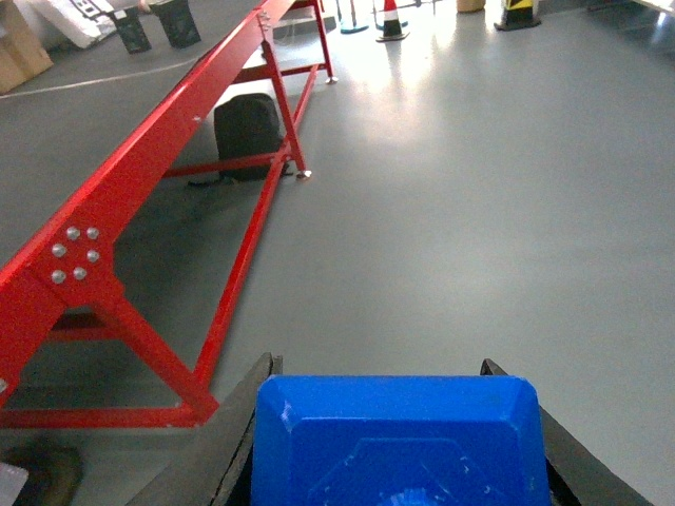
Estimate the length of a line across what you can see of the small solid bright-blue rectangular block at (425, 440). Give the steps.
Actual span ~ 4.4 cm
Opposite edges: (253, 440), (542, 440)
Apparent span = 542 - 253 = 289 px
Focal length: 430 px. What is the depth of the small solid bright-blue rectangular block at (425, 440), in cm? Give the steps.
Distance = focal length * actual span / apparent span = 430 * 4.4 / 289 = 6.5 cm
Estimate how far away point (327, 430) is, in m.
0.061
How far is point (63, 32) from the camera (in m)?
1.642
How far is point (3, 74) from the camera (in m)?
1.362
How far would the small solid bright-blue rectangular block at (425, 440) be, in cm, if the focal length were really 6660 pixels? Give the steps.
Distance = focal length * actual span / apparent span = 6660 * 4.4 / 289 = 101.4 cm
